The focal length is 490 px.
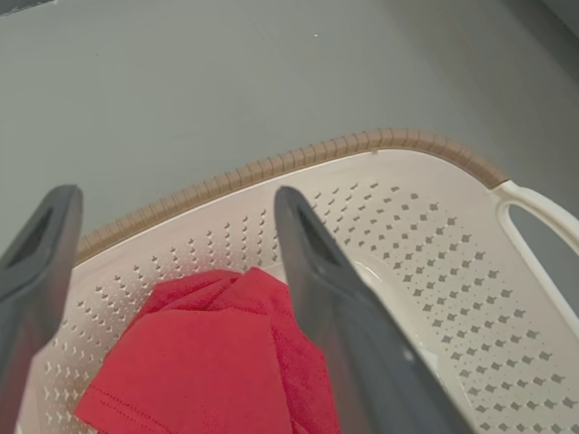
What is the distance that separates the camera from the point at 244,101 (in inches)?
19.01

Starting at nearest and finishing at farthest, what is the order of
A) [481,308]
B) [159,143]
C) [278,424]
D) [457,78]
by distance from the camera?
1. [278,424]
2. [481,308]
3. [159,143]
4. [457,78]

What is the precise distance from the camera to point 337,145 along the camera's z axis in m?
0.29

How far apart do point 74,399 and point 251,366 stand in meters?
0.11

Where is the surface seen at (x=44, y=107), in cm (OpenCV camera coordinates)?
(-24.4, -11.0, 44.5)

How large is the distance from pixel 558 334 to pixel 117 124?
375mm

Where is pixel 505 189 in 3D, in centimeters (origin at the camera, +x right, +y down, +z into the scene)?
(11.8, -1.6, 30.3)

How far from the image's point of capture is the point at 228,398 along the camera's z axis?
292 millimetres

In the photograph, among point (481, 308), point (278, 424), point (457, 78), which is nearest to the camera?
point (278, 424)

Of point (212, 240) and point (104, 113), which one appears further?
point (104, 113)

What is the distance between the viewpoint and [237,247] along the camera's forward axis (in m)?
0.35

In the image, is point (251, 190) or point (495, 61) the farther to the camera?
point (495, 61)

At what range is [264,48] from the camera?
0.51 metres

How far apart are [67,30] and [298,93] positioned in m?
0.26

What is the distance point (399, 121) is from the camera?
0.50 m

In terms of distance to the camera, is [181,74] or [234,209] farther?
[181,74]

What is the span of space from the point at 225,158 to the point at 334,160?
0.18 metres

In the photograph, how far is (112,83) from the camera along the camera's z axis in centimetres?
46.7

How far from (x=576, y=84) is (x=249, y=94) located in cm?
32.6

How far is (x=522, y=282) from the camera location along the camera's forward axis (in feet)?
1.04

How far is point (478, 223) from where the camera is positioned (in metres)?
0.33

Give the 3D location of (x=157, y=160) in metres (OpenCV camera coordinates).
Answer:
(-0.122, -0.053, 0.443)

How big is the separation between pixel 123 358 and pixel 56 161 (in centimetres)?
22.8
